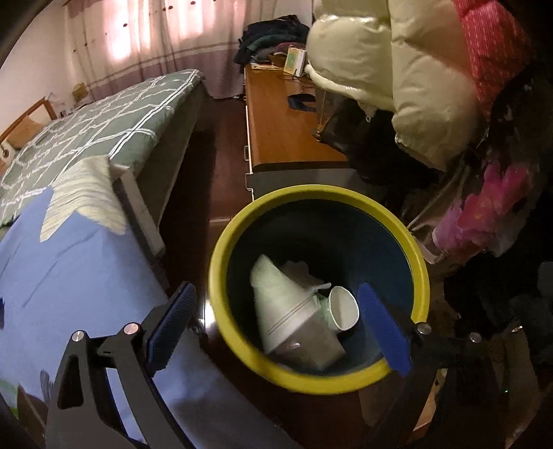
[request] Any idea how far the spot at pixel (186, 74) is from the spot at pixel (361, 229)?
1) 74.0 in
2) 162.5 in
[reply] 1
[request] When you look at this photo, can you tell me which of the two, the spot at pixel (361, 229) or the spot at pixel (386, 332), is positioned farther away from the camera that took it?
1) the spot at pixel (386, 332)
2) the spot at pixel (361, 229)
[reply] 2
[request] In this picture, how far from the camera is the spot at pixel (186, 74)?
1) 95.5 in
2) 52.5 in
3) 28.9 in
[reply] 2
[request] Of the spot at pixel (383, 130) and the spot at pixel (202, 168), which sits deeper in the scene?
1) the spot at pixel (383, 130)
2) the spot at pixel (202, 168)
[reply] 2
